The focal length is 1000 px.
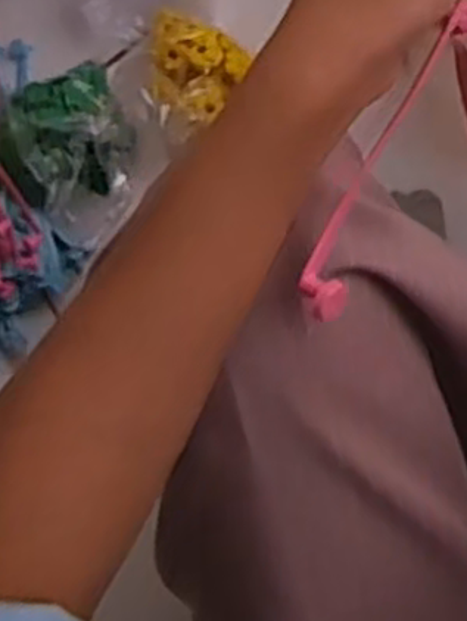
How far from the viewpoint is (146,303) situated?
29.4 centimetres

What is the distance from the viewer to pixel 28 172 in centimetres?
68.7

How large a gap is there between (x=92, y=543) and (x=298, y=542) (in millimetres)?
83

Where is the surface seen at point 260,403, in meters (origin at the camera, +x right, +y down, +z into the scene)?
(0.009, 0.031, 0.343)

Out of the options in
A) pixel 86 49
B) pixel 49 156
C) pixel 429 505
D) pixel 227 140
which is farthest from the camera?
pixel 86 49

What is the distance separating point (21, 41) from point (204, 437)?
1.739 ft

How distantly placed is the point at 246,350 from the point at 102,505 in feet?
0.21

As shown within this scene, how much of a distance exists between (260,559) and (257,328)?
0.10 metres

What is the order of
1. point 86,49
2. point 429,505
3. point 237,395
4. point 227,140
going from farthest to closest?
point 86,49, point 429,505, point 237,395, point 227,140

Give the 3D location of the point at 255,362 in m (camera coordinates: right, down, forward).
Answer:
(0.008, 0.017, 0.335)

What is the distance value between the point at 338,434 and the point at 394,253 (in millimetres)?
65

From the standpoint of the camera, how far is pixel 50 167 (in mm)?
692

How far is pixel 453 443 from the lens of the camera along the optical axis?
1.377 ft

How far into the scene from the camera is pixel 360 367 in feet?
1.15

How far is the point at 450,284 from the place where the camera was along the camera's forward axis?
358 mm

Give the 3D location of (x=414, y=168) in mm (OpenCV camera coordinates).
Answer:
(129, -101, 701)

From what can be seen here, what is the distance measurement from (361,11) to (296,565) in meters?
0.20

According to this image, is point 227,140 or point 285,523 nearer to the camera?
point 227,140

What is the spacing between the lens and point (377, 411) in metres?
0.36

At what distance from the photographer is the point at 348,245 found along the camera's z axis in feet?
1.08

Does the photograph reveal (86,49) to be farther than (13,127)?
Yes

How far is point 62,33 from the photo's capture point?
790mm

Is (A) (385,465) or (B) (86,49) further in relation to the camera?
(B) (86,49)
